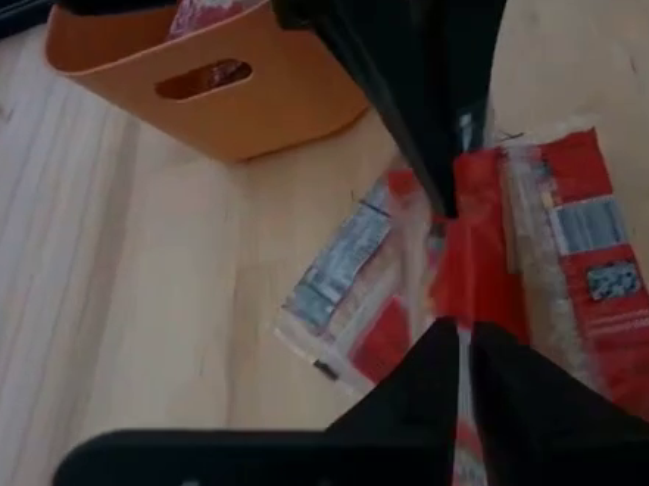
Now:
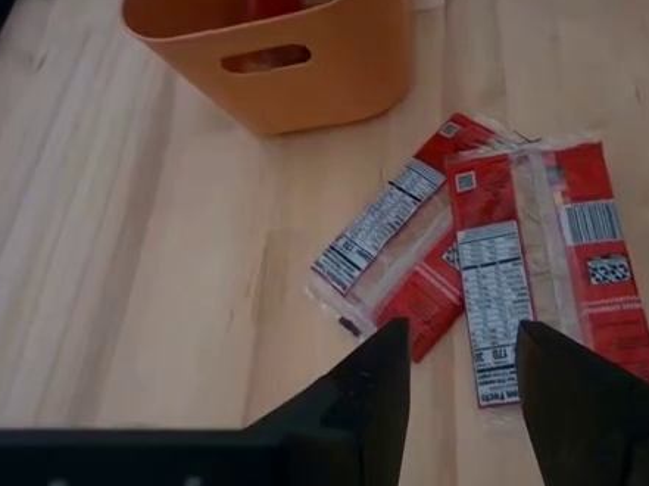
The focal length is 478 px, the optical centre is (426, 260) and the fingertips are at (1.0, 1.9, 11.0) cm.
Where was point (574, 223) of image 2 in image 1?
[568, 227]
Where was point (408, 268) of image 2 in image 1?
[385, 298]
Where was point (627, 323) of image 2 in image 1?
[641, 343]
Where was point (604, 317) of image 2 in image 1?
[612, 338]
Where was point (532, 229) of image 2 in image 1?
[520, 239]
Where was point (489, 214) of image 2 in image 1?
[471, 226]
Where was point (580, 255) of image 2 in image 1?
[578, 266]
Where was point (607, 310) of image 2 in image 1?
[615, 329]
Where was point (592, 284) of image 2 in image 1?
[595, 300]
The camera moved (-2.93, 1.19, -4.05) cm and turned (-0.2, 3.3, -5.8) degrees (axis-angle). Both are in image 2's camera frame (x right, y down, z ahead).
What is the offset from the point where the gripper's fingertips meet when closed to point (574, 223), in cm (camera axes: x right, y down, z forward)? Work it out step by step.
Match in image 1: (568, 227)
Lens distortion: small
Corrected for the turn = (568, 227) rotated by (0.2, -3.3, 5.8) degrees = (541, 239)
Parallax in x = 541 - 574 = -33 px
Pixels from centre = 541 - 426 = 115 px
Depth = (focal length × move right - pixels from centre × move ahead) / parallax = (478 × (-2.93) - 115 × (-4.05)) / (-33) = (-1400.54 - (-465.75)) / (-33) = -934.79 / (-33) = 28.3 cm
Right of the camera = (x - centre x) × depth / focal length = (574 - 426) × 28.3 / 478 = 8.8 cm
Down from the camera = (y - centre y) × depth / focal length = (223 - 260) × 28.3 / 478 = -2.2 cm
From the fingertips = (right, down, depth) - fingertips = (8.8, -2.2, 28.3) - (1.0, 1.9, 11.0) = (7.8, -4.1, 17.3) cm
Between the fingers? no
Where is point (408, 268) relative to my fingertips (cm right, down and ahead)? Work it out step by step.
Match in image 1: (385, 298)
Lens distortion: small
Corrected for the turn = (385, 298) rotated by (0.2, -3.3, 5.8) degrees = (354, 291)
Parallax in x = 354 - 408 = -54 px
Pixels from centre = 354 - 426 = -72 px
Depth = (focal length × move right - pixels from centre × move ahead) / parallax = (478 × (-2.93) - (-72) × (-4.05)) / (-54) = (-1400.54 - 291.6) / (-54) = -1692.14 / (-54) = 31.3 cm
Right of the camera = (x - centre x) × depth / focal length = (408 - 426) × 31.3 / 478 = -1.2 cm
Down from the camera = (y - centre y) × depth / focal length = (268 - 260) × 31.3 / 478 = 0.5 cm
From the fingertips = (right, down, depth) - fingertips = (-1.2, 0.5, 31.3) - (1.0, 1.9, 11.0) = (-2.2, -1.4, 20.3) cm
Between the fingers? no
